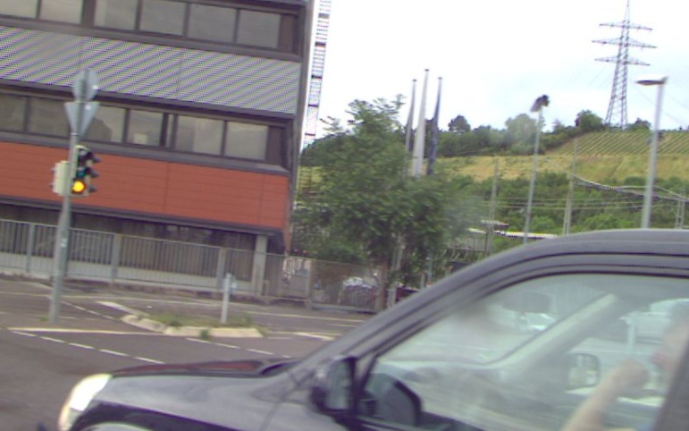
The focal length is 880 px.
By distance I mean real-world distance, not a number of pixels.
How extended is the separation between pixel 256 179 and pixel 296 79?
12.3ft

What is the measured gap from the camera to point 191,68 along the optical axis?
104 ft

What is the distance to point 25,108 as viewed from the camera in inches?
1252

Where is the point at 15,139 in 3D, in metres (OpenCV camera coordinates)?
(-11.73, -2.58, 31.04)

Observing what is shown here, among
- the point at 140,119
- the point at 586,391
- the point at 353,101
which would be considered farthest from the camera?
the point at 140,119

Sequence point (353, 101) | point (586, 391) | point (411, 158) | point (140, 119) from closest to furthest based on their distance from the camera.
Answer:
point (586, 391) → point (411, 158) → point (353, 101) → point (140, 119)

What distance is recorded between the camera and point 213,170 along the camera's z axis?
103 feet

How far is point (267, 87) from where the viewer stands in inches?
1252

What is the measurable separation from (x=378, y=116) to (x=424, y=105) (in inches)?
66.7

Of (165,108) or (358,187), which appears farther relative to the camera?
(358,187)

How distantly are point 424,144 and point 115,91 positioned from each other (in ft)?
37.2

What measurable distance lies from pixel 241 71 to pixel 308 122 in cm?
2926

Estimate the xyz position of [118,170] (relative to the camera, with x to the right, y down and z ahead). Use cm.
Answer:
(-812, -154, 3125)

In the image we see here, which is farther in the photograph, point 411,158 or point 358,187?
point 358,187

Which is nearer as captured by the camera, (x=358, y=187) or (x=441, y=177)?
(x=441, y=177)

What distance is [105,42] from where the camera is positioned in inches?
1242

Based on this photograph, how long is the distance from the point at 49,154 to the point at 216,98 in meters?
6.23

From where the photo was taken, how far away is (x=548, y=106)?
3819 centimetres

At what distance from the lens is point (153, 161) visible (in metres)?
31.4

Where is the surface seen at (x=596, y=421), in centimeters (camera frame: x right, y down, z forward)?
(100, 79, 352)

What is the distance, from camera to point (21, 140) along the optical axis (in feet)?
102

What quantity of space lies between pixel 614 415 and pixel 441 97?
100 ft

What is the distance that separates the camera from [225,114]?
31836 mm
